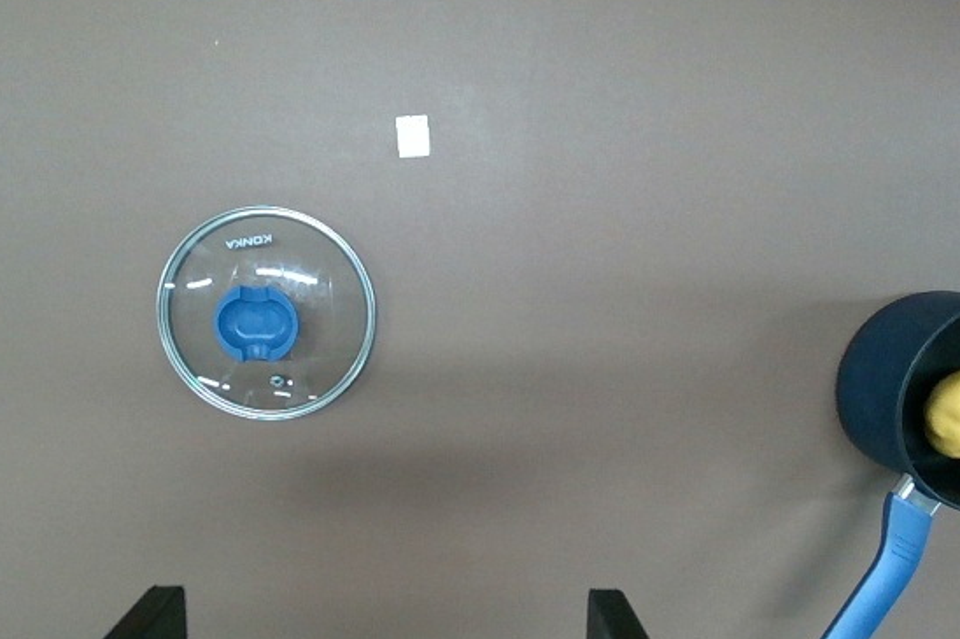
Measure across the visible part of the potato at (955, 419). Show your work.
Real span: about 6.9 cm
Edge pixels: (955, 372), (955, 457)
Span in the image = 457 - 372 = 85 px
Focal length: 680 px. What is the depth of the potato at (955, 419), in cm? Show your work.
Depth = focal length * real span / span in the image = 680 * 6.9 / 85 = 55.2 cm
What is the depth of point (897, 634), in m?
0.622
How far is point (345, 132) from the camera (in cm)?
52.0
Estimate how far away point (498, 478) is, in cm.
57.7
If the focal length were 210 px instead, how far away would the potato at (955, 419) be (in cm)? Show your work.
Depth = focal length * real span / span in the image = 210 * 6.9 / 85 = 17.0 cm
